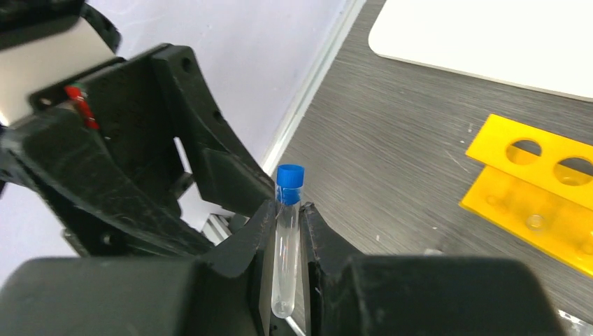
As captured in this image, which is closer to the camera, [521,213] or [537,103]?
[521,213]

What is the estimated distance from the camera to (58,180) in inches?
4.14

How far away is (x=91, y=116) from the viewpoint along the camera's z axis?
0.128m

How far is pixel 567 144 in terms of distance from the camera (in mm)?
210

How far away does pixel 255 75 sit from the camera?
513 millimetres

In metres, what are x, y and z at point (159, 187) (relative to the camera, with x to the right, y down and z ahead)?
(-0.076, 0.009, 0.173)

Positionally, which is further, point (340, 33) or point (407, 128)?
point (340, 33)

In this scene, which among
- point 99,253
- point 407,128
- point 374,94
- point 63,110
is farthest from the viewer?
point 374,94

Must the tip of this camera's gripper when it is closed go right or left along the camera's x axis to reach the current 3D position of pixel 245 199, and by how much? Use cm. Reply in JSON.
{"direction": "left", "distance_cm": 2.6}

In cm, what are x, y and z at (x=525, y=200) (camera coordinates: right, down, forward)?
(21.7, 2.7, 27.9)

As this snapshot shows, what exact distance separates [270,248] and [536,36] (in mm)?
372

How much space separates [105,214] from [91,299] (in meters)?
0.099

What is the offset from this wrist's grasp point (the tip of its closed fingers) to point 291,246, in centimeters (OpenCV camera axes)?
(0.2, 1.9, 0.2)

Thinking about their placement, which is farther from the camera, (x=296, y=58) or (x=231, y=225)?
(x=231, y=225)

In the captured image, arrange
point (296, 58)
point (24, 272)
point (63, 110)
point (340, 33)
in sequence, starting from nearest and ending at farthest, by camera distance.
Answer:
point (24, 272), point (63, 110), point (340, 33), point (296, 58)

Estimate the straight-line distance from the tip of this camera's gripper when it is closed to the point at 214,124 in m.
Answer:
0.062

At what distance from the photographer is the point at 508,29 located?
0.329m

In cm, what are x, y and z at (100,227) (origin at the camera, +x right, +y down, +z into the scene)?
(-8.5, 2.5, 13.3)

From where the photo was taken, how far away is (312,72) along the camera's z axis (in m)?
0.534

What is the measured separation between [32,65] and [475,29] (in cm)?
41.4

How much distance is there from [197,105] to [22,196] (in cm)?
39.7

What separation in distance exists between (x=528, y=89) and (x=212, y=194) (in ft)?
1.088

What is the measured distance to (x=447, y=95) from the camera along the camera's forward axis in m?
0.362

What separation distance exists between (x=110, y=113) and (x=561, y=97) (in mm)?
379

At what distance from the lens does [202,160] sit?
178 millimetres

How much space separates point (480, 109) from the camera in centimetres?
33.4

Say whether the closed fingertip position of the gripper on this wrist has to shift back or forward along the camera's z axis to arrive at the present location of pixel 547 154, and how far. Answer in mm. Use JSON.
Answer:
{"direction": "forward", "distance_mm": 66}
